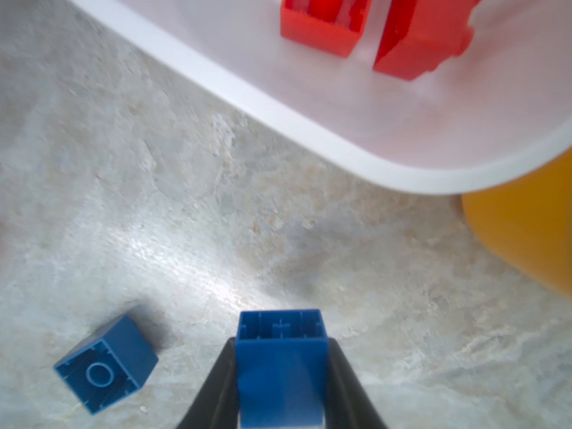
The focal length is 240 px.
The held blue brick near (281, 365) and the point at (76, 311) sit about 5.2 inches from each other.
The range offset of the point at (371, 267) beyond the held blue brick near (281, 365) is 2.1 inches.
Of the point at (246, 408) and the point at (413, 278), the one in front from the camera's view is the point at (246, 408).
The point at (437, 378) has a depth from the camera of 5.8 inches.
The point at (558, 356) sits 5.8 inches from the camera.
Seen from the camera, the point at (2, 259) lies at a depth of 5.2 inches.
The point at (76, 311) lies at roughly 5.4 inches from the camera.
